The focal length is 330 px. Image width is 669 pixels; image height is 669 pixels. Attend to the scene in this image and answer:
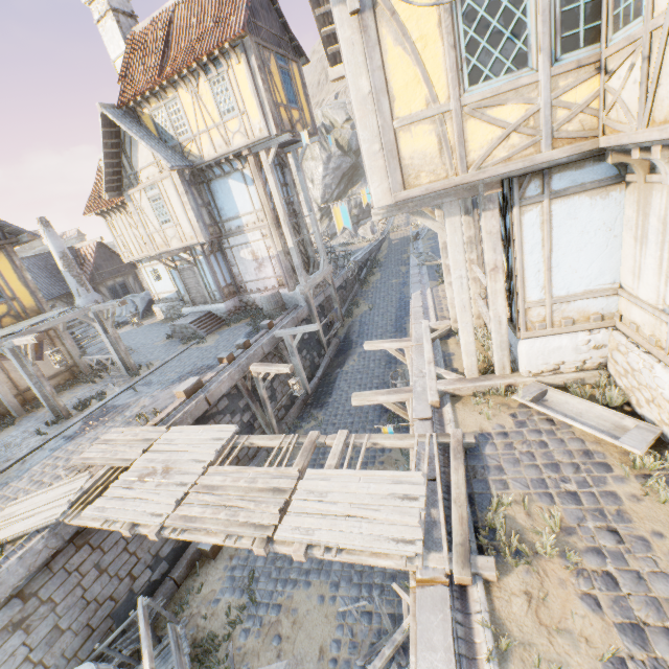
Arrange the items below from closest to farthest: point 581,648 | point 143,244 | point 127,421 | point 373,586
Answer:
point 581,648, point 373,586, point 127,421, point 143,244

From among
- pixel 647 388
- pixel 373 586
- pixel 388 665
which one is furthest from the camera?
pixel 373 586

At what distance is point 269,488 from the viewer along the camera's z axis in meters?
5.57

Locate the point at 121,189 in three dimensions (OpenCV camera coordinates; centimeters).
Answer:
(-1031, -702, 1622)

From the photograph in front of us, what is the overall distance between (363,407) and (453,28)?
11.0 meters

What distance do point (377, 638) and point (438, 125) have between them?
8.83m

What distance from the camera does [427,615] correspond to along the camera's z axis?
140 inches

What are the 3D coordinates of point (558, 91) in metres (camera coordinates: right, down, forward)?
(2.88, -3.12, 4.30)

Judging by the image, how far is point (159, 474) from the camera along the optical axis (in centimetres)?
672

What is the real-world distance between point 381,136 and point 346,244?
83.5 feet

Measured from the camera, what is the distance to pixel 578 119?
4398 millimetres

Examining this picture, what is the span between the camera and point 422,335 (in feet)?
31.3

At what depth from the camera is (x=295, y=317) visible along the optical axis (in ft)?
48.6

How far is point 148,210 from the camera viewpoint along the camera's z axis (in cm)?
1581

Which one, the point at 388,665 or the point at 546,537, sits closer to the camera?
the point at 546,537

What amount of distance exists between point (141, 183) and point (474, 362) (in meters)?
16.4

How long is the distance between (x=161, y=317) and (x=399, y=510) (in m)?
21.5

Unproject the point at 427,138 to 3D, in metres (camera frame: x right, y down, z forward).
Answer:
(1.33, -2.82, 4.82)

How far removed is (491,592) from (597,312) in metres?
4.89

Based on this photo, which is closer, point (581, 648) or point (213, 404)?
point (581, 648)

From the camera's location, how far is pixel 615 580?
11.5 feet

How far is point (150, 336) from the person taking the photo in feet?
61.2

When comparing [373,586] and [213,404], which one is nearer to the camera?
[373,586]
